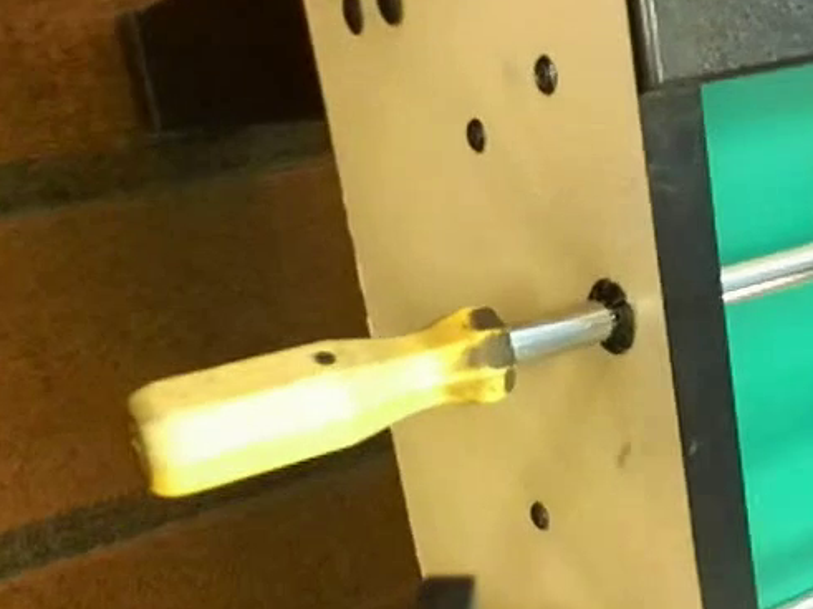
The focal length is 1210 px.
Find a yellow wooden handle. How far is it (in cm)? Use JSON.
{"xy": [244, 417], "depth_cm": 36.5}
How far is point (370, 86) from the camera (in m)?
0.583
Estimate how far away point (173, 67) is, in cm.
102.3
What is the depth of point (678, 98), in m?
0.408
